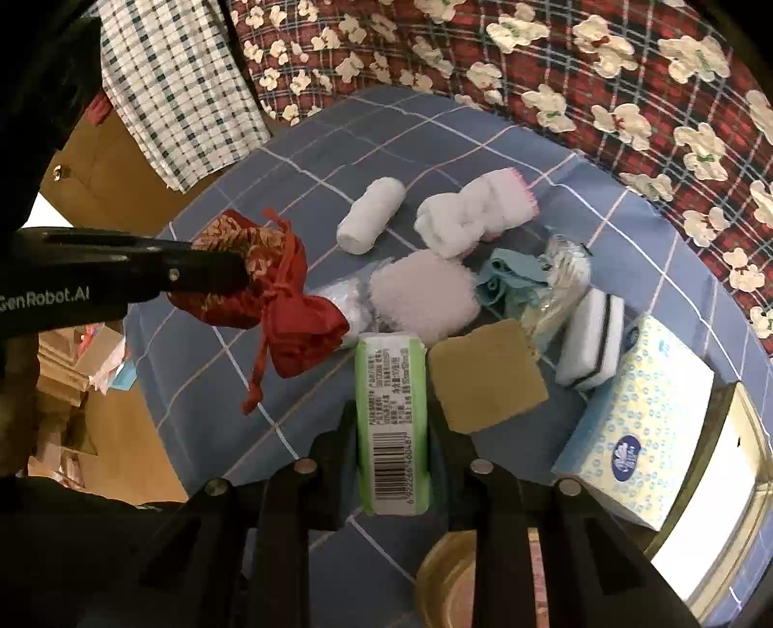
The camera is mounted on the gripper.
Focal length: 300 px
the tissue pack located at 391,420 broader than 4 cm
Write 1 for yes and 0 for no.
0
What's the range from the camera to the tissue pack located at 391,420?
around 10.1 cm
